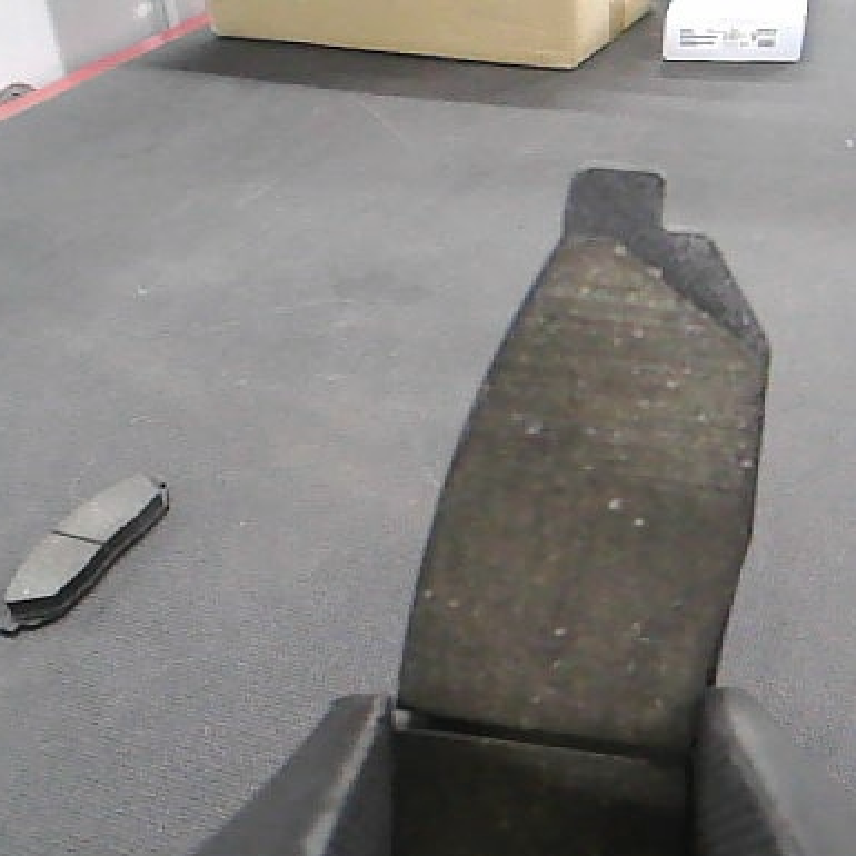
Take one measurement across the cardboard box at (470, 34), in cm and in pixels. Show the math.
Real size ≈ 46.4 cm
Opposite edges: (219, 34), (619, 34)
Size in the image = 619 − 219 = 400 px
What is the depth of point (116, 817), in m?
0.428
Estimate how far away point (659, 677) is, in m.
0.117
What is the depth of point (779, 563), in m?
0.521
